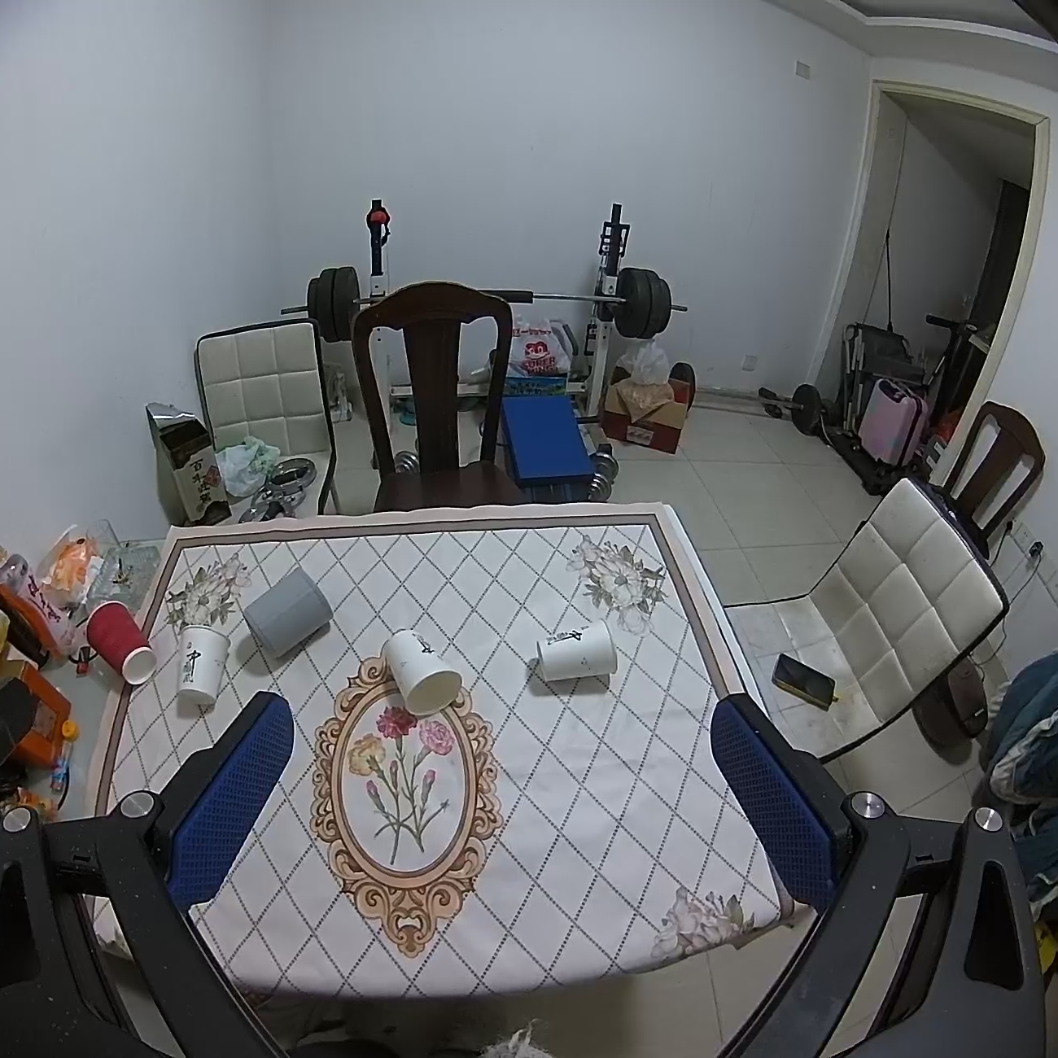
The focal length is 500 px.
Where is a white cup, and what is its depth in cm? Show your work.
Pixel: (426, 681)
Opposite edges: (384, 644), (447, 705)
Size in the image = sqrt((447 - 384)**2 + (705 - 644)**2) = 88 px
Physical size ~ 10.6 cm
Depth = focal length * physical size / size in the image = 500 * 10.6 / 88 = 60.2 cm
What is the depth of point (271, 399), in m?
1.373
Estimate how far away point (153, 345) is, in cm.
101.7
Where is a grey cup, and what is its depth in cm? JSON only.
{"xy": [295, 608], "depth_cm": 61.0}
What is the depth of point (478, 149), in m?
1.642
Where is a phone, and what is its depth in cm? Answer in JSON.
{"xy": [801, 681], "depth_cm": 94.8}
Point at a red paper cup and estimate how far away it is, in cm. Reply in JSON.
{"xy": [114, 633], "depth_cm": 55.3}
